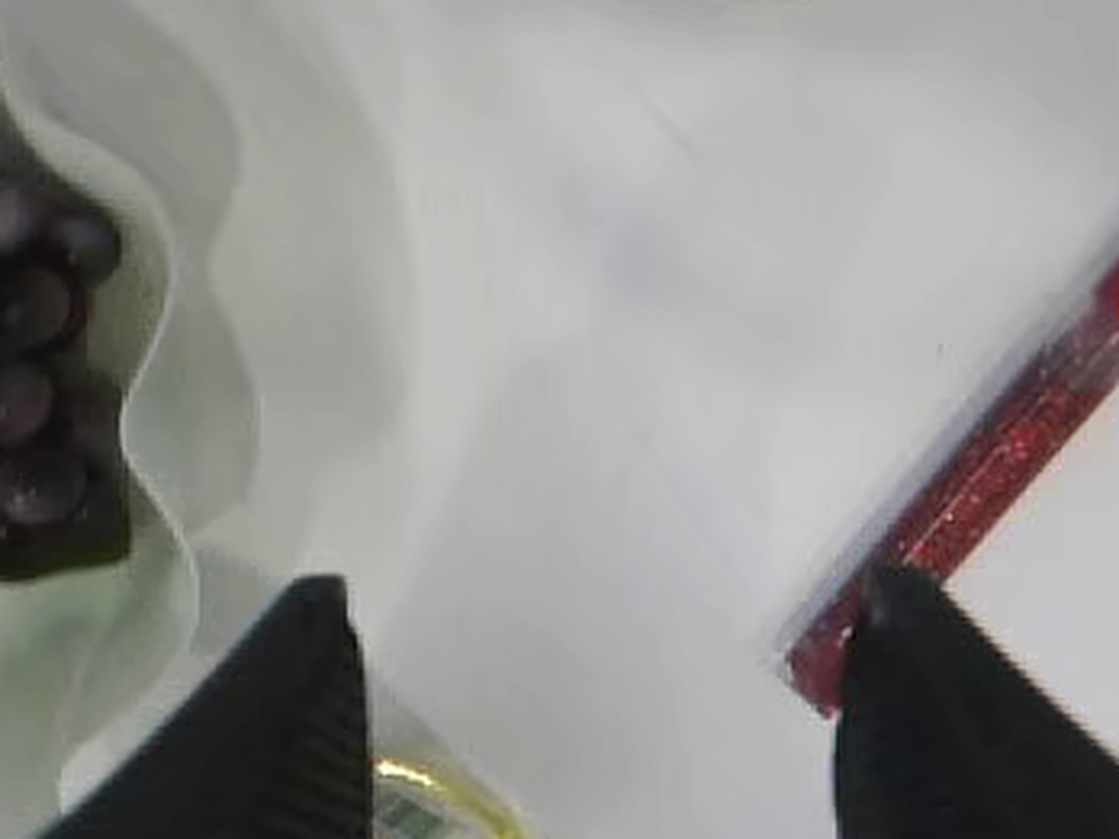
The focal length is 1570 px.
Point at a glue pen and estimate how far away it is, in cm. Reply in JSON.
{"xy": [1033, 422], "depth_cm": 28.6}
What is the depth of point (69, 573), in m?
0.357
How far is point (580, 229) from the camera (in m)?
0.330
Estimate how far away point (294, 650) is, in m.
0.101
